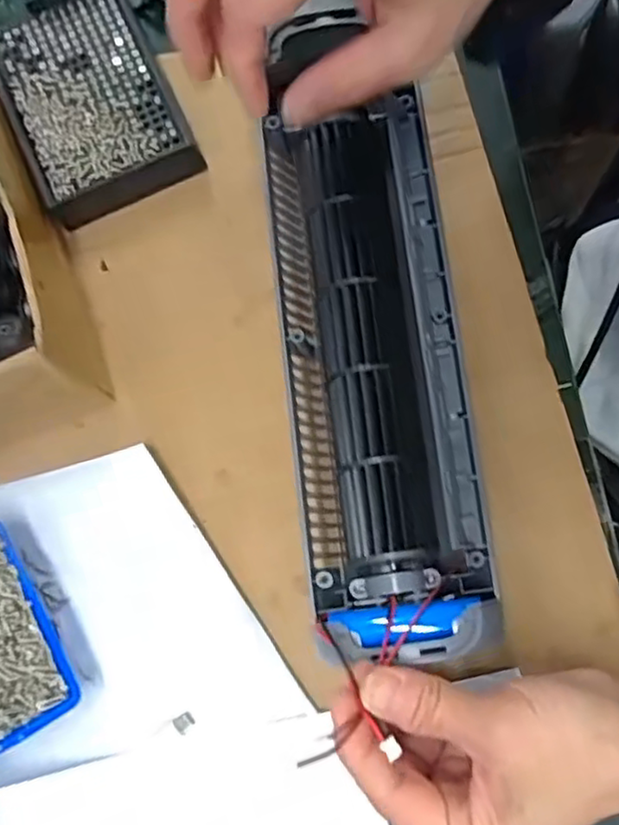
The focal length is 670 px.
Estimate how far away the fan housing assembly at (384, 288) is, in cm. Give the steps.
Edges: (312, 0), (414, 666)
Physical span ≈ 33.2 cm
Span in the image = √((414 - 312)² + (666 - 0)²) = 674 px
Depth = focal length · physical span / span in the image = 670 · 33.2 / 674 = 33.0 cm
